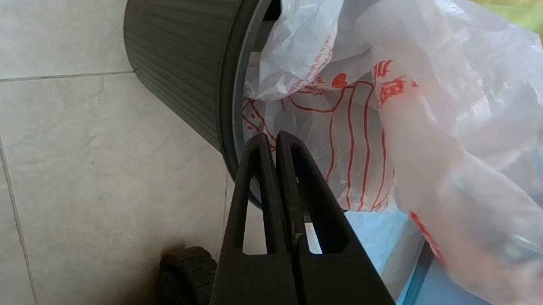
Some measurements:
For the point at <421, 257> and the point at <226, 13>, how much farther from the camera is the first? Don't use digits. One hundred twelve centimetres.
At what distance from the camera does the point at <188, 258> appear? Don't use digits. Fifty-four centimetres.
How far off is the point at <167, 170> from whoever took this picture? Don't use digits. Fifty-three centimetres.
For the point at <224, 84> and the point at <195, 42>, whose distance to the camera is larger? The point at <195, 42>.
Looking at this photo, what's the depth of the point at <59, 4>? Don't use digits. Thirty-seven centimetres.
